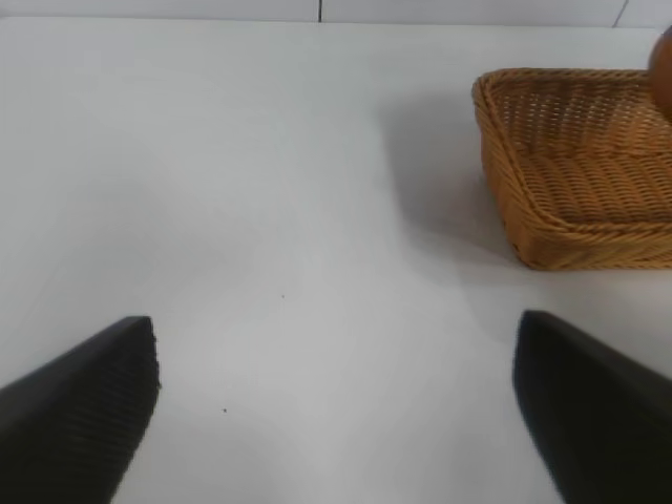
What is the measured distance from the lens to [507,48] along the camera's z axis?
67.0 centimetres

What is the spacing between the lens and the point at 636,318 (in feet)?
1.414

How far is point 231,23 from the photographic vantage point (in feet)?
2.184

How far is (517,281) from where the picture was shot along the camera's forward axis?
1.467 ft

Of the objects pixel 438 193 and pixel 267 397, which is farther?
pixel 438 193

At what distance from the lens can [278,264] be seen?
44.4 cm

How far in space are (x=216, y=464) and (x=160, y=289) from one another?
14.4 centimetres

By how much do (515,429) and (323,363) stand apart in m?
0.138

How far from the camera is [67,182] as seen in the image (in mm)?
487

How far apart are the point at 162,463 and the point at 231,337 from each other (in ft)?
0.310

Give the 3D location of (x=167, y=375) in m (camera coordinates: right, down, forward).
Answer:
(-0.122, 0.096, 0.378)

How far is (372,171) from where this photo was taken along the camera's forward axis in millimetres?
520

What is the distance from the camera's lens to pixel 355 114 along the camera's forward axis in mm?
572

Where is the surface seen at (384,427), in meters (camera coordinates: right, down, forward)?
(0.028, 0.127, 0.365)

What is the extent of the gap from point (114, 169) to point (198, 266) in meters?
0.141

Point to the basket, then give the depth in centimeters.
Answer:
(578, 189), 49.9 centimeters

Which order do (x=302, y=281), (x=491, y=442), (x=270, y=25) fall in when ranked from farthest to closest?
(x=270, y=25)
(x=302, y=281)
(x=491, y=442)

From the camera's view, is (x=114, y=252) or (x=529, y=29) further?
(x=529, y=29)
